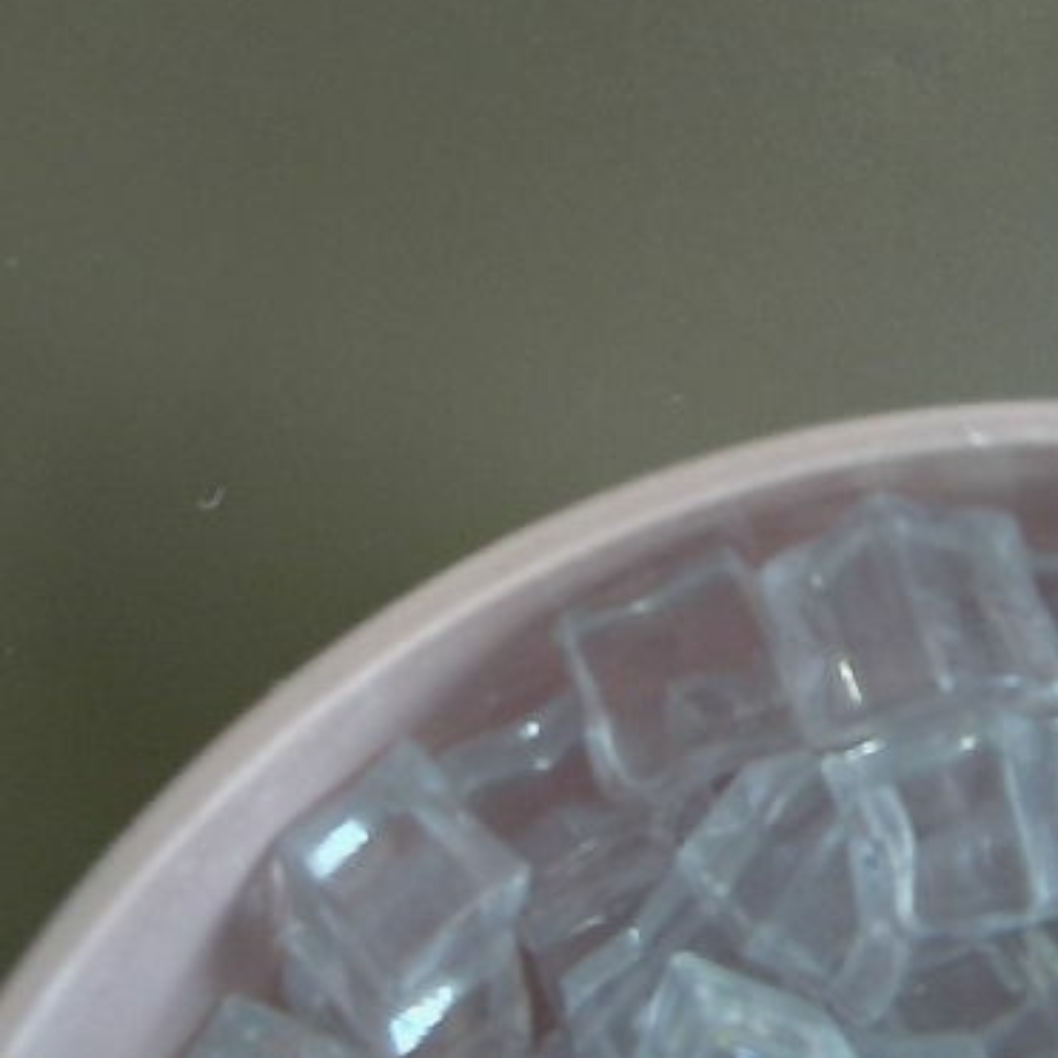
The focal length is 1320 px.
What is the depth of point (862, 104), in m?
0.210
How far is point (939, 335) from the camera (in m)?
0.211
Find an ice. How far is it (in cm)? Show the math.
Location: (896, 571)
Endpoints: (776, 634), (1035, 591)
Apparent size = √((1035 − 776)² + (634 − 591)²) = 263 px
Actual size ≈ 2.8 cm
Distance = focal length × actual size ÷ apparent size = 1320 × 2.8 ÷ 263 = 14.1 cm
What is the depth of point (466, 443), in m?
0.201
